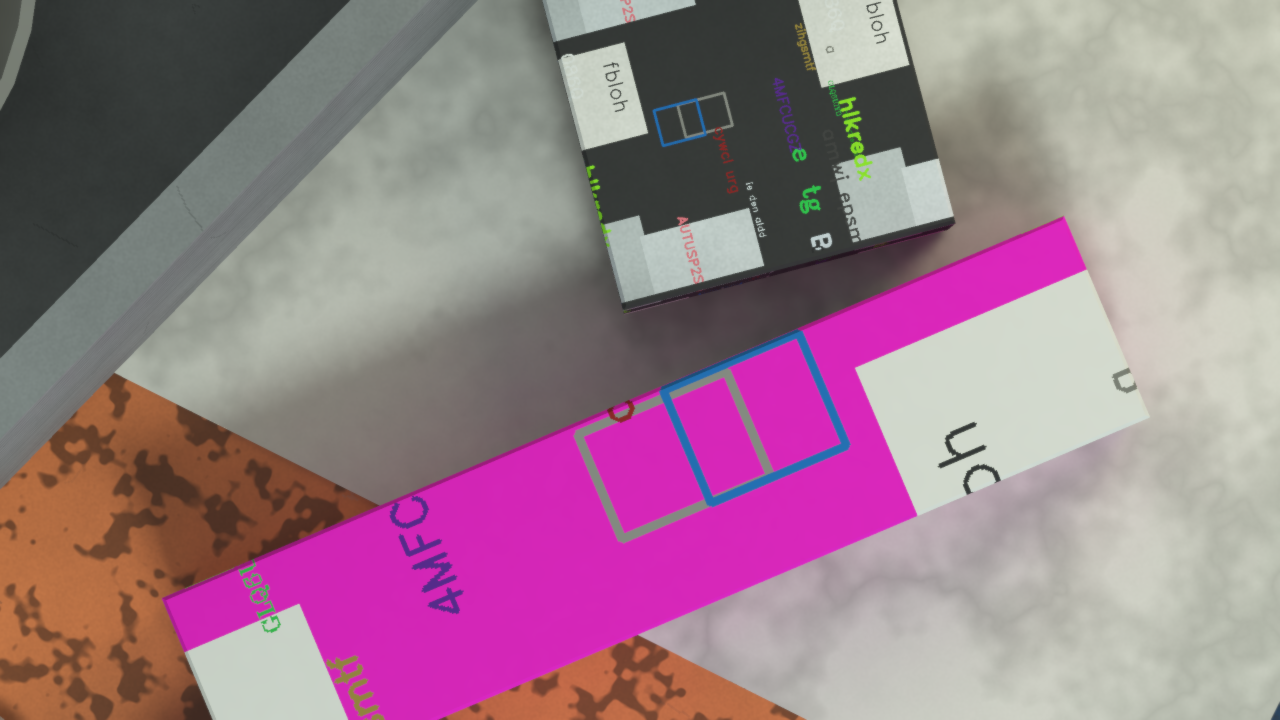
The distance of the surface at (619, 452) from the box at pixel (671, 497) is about 1.4 centimetres.
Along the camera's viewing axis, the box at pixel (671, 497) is 100.2 centimetres out.
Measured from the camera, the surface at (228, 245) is 102.3 centimetres away.
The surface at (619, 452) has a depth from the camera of 100.2 centimetres.
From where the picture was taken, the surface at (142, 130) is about 103.7 centimetres away.
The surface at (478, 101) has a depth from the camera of 104.0 centimetres.
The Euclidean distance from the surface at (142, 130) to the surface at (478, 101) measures 7.3 centimetres.
